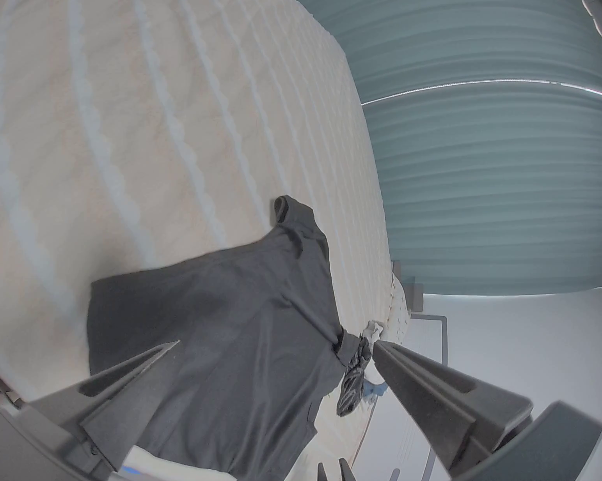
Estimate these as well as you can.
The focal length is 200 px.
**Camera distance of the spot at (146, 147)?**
Depth: 13.6 cm.

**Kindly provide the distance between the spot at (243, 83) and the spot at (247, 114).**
Estimated: 5.1 cm.

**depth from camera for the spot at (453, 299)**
It's about 157.9 cm away.

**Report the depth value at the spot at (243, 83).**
That's 23.8 cm.

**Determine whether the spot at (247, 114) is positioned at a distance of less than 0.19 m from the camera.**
No.

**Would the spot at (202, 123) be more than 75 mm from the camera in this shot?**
Yes.

